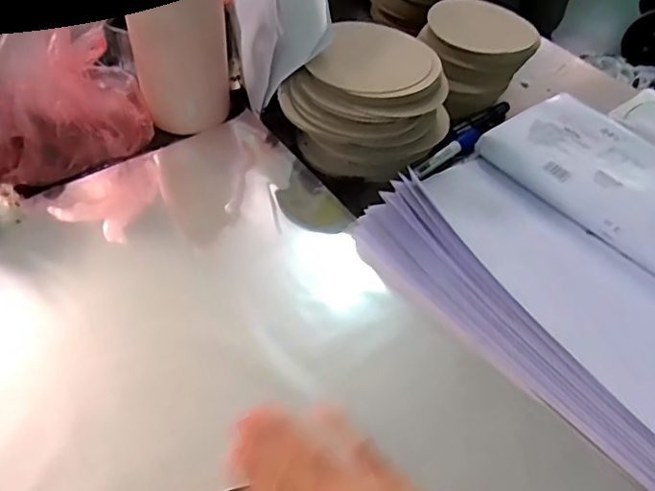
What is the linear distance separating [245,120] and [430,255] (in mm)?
299

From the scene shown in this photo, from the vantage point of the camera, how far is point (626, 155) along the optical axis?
2.037ft

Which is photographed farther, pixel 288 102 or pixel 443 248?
pixel 288 102

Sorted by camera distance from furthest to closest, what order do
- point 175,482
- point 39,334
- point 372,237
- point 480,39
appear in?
point 480,39, point 372,237, point 39,334, point 175,482

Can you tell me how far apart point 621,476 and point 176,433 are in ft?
1.106

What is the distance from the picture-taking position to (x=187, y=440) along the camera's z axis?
1.365ft

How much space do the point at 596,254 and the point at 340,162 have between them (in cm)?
28.3

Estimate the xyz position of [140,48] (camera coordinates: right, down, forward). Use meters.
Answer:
(-0.198, -0.209, 0.589)

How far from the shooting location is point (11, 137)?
1.819ft

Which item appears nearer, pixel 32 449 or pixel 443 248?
pixel 32 449

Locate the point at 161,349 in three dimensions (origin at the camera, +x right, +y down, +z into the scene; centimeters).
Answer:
(-13.9, 8.7, 46.5)

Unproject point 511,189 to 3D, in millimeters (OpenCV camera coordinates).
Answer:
(201, -61, 605)

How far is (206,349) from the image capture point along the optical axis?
47.4 centimetres

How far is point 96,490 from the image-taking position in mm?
382

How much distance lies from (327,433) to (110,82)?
49.1 cm

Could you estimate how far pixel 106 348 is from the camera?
1.494 ft

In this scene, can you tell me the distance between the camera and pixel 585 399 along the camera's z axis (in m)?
0.435

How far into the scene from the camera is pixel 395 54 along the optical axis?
1.960 ft

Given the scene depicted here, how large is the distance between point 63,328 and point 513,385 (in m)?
0.380

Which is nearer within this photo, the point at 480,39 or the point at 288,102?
the point at 288,102

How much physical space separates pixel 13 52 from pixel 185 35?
0.165 m

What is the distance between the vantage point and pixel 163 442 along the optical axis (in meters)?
0.412

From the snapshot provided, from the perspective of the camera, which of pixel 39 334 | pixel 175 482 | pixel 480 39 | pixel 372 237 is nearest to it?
pixel 175 482
